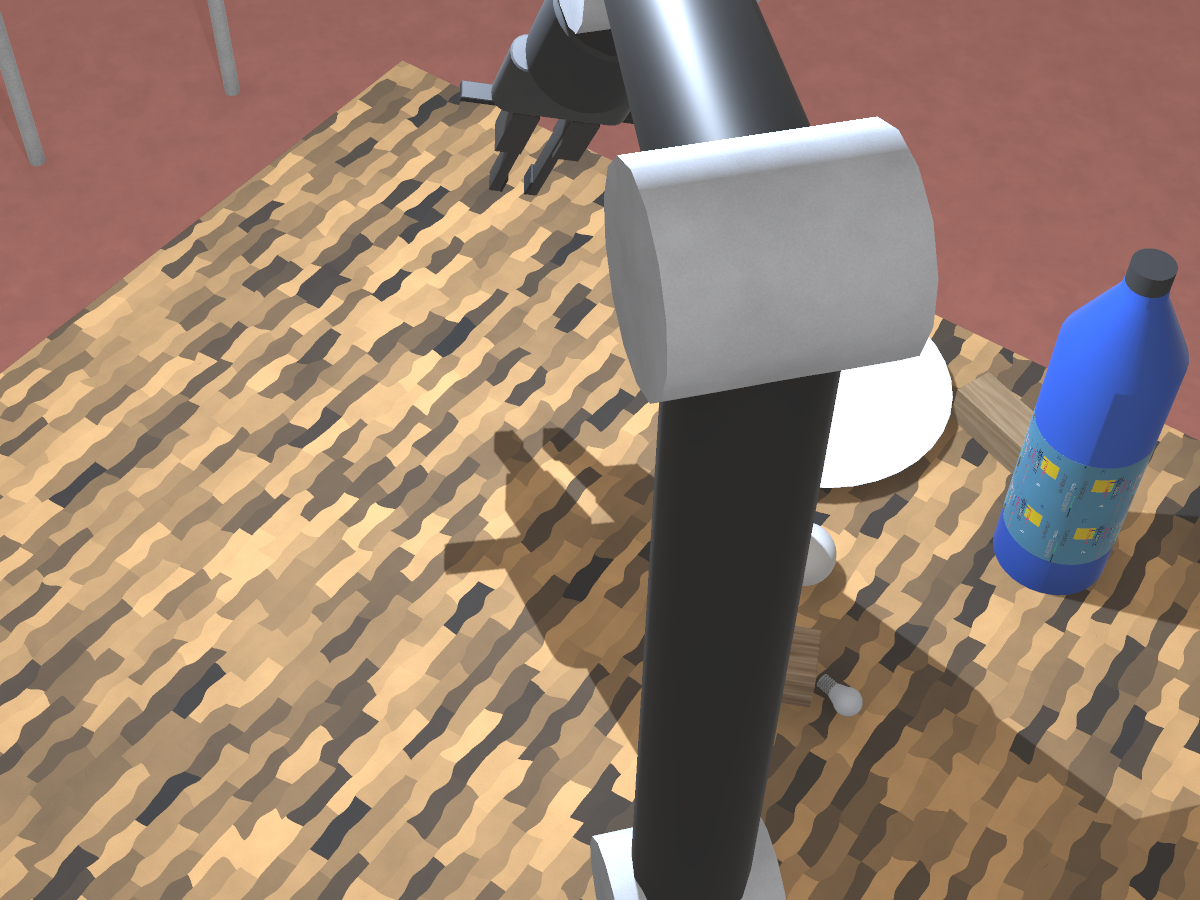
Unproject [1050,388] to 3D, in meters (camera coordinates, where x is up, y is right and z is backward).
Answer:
(0.043, 0.315, -1.182)

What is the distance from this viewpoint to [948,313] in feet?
9.27

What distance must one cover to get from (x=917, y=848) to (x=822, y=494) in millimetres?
314

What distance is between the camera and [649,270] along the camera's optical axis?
565 millimetres

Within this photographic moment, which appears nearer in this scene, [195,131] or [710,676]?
[710,676]

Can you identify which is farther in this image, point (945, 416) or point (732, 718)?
point (945, 416)

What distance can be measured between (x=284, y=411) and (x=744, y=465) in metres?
0.84

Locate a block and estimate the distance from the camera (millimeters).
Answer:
(993, 418), 1377 millimeters

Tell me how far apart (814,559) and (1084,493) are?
0.665 ft

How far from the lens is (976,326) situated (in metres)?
2.81

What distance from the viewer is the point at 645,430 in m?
1.41

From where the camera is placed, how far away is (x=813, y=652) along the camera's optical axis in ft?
4.01

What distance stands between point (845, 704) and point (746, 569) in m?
0.57

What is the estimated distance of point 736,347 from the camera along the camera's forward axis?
56.6 cm

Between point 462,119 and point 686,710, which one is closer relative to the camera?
point 686,710

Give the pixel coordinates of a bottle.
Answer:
[1093,431]

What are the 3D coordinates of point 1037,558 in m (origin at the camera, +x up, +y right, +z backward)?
(-0.082, 0.332, -1.284)

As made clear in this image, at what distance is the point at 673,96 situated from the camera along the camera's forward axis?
65.2 centimetres

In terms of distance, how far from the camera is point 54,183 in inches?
117.91
